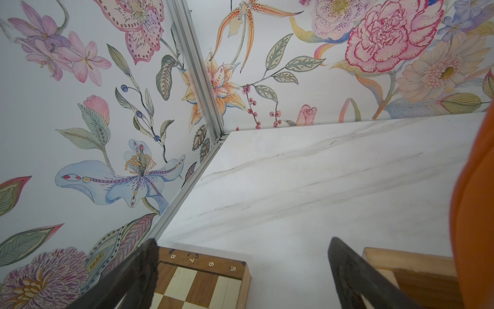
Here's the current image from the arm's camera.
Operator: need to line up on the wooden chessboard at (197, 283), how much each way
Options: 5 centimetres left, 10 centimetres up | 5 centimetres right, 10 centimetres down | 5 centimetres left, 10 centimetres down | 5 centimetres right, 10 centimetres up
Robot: 5 centimetres left, 10 centimetres down
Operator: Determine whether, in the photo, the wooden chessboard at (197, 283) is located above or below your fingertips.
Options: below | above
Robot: below
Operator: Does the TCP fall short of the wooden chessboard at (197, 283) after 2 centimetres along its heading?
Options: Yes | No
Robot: Yes
